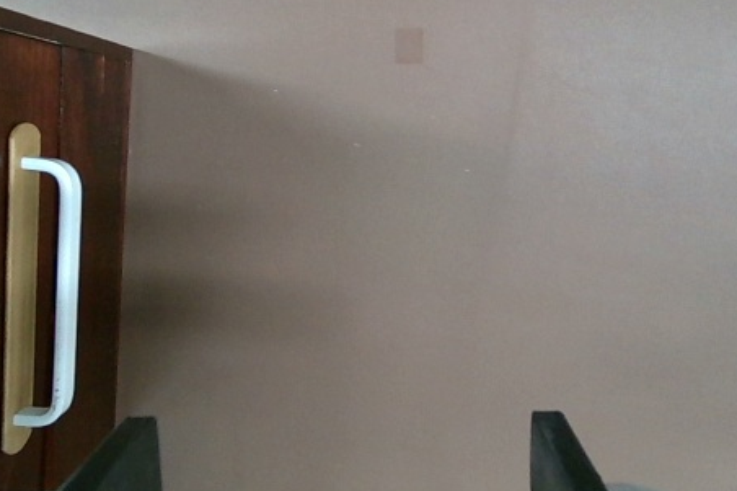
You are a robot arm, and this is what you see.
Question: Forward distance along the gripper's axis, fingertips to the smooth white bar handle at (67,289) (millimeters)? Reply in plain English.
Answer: Ignoring sideways offset, the smooth white bar handle at (67,289) is ahead of the fingertips along the gripper's axis by 223 mm.

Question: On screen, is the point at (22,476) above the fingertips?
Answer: No.

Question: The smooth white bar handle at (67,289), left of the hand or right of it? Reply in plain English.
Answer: Compared with the jaws, the smooth white bar handle at (67,289) is off to the left.

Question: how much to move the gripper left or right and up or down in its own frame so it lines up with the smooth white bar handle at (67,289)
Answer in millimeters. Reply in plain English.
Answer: The alignment correction needed for the smooth white bar handle at (67,289) in the end effector's frame is 185 mm to the left and 46 mm down.

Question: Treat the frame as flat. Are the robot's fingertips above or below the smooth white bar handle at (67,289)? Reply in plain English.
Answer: The robot's fingertips appear below the smooth white bar handle at (67,289) in the frame.

